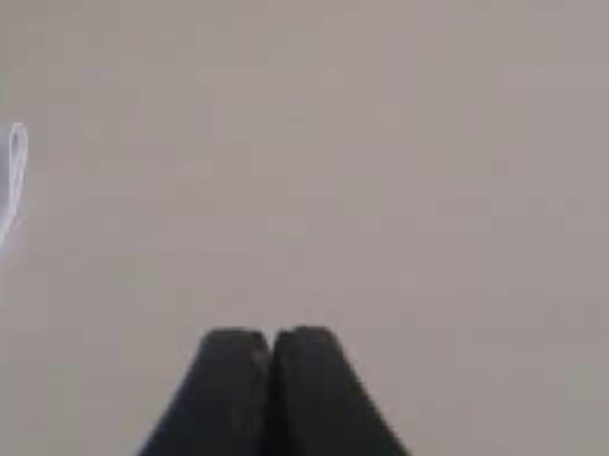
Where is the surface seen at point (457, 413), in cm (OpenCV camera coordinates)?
(4.7, 5.6, 36.1)

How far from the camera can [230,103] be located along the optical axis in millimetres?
501

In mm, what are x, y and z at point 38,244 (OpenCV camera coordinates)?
(-99, 6, 423)

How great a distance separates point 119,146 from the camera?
1.552ft

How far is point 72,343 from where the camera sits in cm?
38.4

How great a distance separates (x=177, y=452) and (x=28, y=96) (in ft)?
1.433

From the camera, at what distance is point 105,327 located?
0.389 m

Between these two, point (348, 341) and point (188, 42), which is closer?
point (348, 341)

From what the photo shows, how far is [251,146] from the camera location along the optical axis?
0.473m

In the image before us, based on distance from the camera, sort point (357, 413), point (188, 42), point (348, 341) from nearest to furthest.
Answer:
point (357, 413)
point (348, 341)
point (188, 42)

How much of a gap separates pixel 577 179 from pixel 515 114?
0.051 meters

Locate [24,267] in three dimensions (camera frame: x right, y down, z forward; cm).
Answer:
(-10.1, 1.4, 41.4)

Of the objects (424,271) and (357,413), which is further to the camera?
(424,271)

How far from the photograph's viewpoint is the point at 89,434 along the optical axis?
1.159 feet

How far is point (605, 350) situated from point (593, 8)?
24.4 cm

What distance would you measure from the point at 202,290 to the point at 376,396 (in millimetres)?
76

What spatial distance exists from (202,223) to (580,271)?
0.454ft

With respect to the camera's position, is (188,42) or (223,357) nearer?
(223,357)

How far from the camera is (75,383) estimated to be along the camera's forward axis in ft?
1.214

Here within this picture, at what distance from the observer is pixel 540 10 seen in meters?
0.567

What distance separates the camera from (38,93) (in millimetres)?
508

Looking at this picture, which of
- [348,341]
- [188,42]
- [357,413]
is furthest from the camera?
[188,42]

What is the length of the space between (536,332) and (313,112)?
0.506ft
